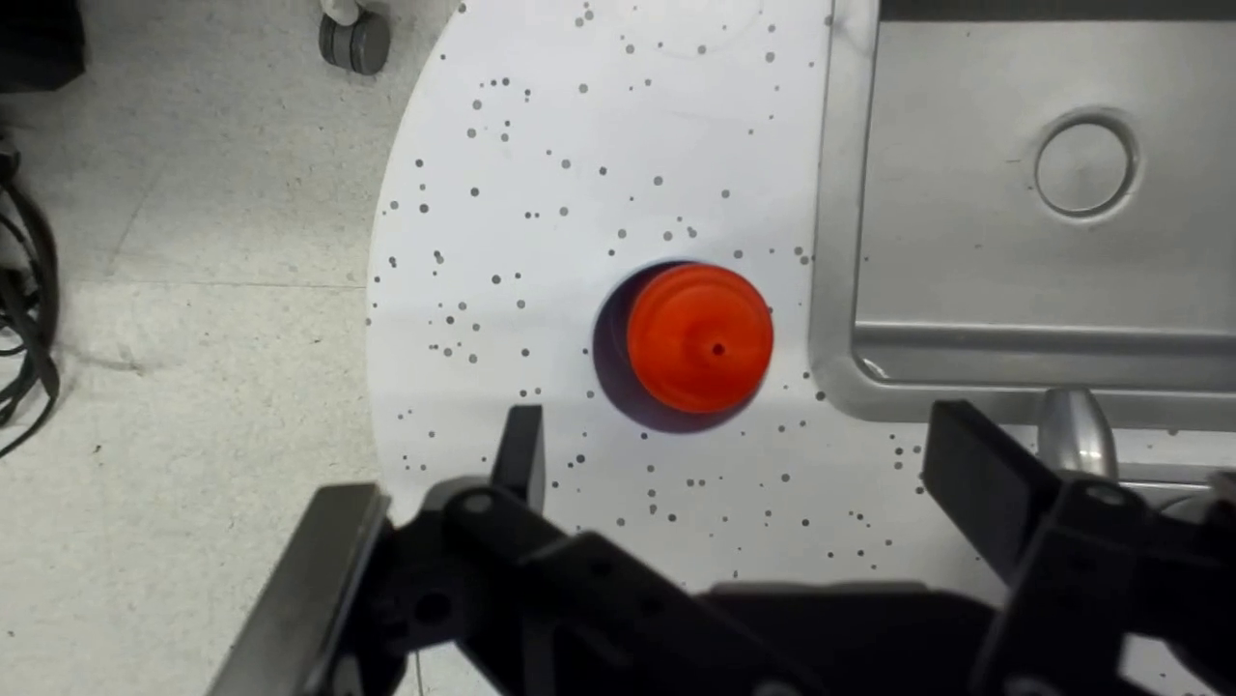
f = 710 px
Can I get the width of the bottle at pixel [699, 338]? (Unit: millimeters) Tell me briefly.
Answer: In reality, the bottle at pixel [699, 338] is 33 millimeters wide.
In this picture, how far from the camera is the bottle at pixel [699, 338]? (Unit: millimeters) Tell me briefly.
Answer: Seen from the camera, the bottle at pixel [699, 338] lies at a depth of 155 millimeters.
